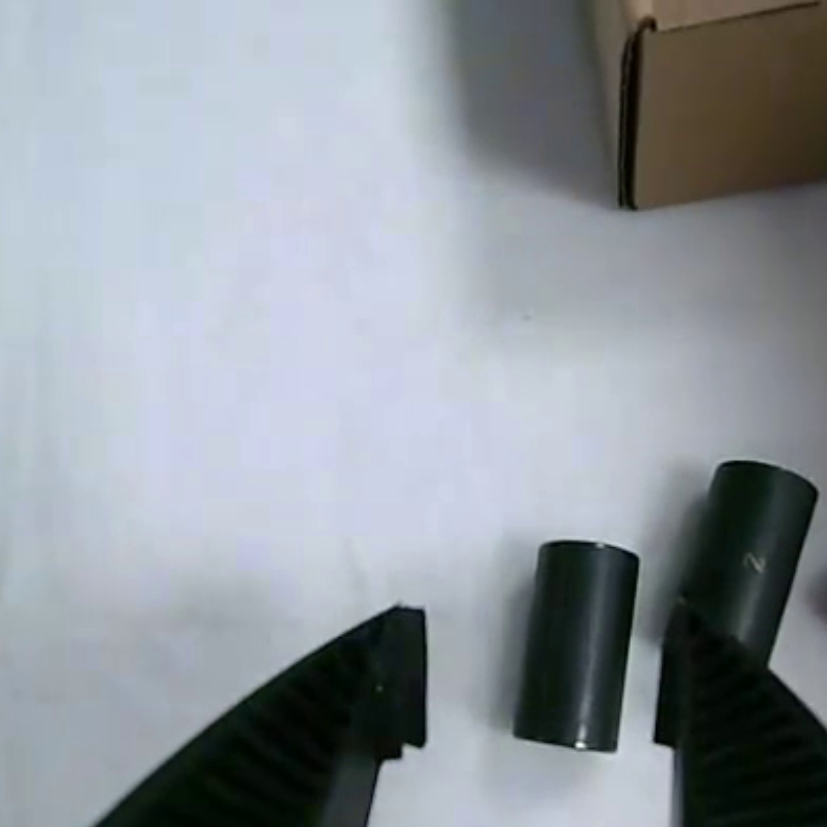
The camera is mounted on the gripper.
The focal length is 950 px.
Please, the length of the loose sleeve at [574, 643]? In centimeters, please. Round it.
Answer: 3
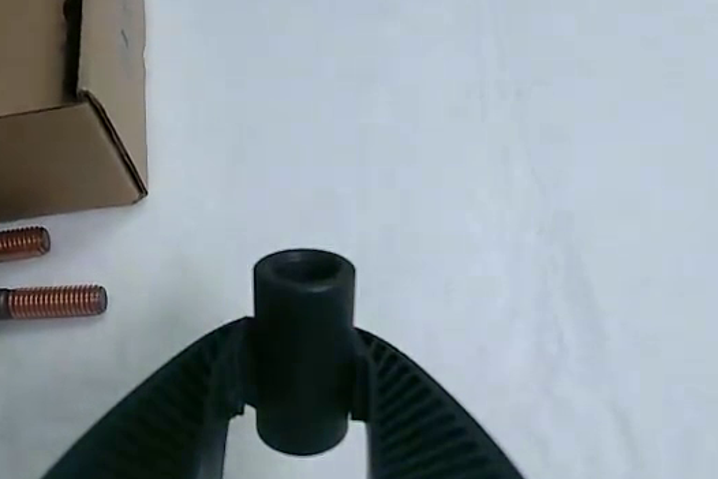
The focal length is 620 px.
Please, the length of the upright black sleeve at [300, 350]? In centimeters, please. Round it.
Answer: 4
